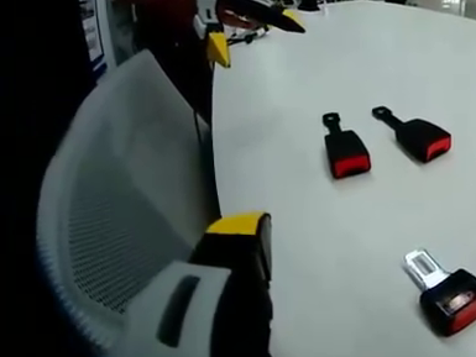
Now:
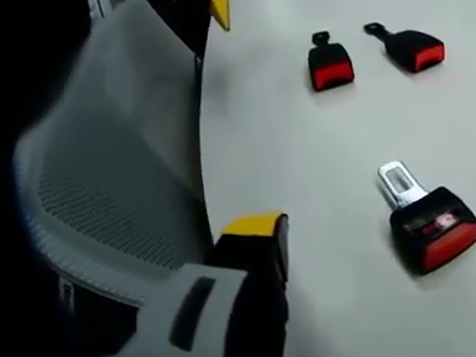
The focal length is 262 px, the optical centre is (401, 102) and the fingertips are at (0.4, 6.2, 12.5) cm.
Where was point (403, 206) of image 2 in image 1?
[430, 287]
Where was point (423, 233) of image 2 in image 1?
[448, 307]
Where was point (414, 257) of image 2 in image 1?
[443, 327]
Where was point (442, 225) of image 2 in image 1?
[463, 299]
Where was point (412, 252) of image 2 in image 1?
[440, 323]
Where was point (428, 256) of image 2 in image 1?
[454, 324]
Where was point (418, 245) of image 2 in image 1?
[445, 316]
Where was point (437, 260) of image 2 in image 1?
[461, 326]
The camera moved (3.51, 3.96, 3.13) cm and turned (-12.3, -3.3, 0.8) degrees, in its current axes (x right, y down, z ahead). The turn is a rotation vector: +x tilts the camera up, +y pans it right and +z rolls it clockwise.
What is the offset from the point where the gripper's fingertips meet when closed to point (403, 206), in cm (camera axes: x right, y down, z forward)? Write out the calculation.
Match in image 1: (430, 287)
Lens distortion: too large to triangulate
Depth ≈ 16.1 cm
Right of the camera ≈ 0.2 cm
Down from the camera ≈ 6.8 cm
Offset = (right, down, depth) − fingertips = (0.2, 6.8, 16.1) − (0.4, 6.2, 12.5) = (-0.2, 0.6, 3.6) cm
Between the fingers? no
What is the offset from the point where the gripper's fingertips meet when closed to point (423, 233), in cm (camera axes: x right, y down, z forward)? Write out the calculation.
Match in image 1: (448, 307)
Lens distortion: too large to triangulate
Depth ≈ 14.0 cm
Right of the camera ≈ 1.3 cm
Down from the camera ≈ 7.7 cm
Offset = (right, down, depth) − fingertips = (1.3, 7.7, 14.0) − (0.4, 6.2, 12.5) = (0.9, 1.5, 1.5) cm
Between the fingers? maybe
